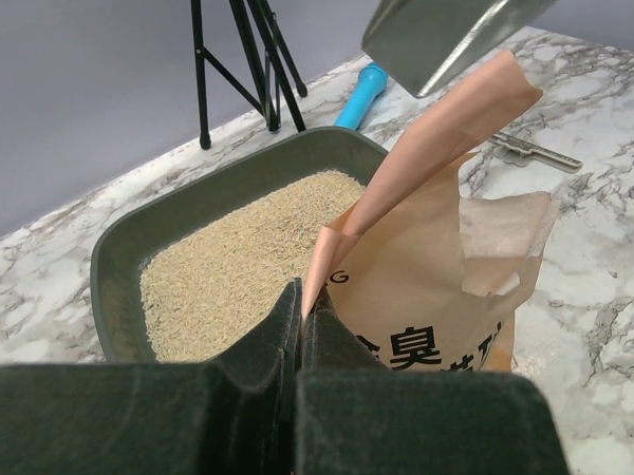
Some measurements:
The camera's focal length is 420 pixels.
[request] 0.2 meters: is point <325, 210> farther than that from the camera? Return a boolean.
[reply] true
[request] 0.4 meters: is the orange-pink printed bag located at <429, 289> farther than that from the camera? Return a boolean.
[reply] false
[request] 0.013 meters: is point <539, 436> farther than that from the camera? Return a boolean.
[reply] true
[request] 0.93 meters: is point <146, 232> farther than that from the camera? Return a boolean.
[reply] false
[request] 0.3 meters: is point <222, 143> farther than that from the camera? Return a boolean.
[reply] true
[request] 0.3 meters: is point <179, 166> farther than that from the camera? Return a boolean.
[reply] true
